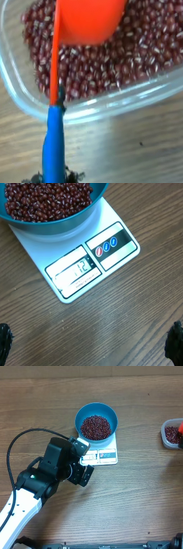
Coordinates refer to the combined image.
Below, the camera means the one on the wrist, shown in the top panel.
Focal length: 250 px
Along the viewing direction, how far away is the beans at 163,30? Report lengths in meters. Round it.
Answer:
0.19
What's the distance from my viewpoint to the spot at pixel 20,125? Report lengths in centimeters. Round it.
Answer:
25
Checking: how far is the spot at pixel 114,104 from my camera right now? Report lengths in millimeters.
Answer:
163
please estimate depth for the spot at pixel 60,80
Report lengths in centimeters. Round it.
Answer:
20
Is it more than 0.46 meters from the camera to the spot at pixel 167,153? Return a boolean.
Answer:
False
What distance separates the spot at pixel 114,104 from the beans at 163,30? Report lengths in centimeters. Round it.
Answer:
7
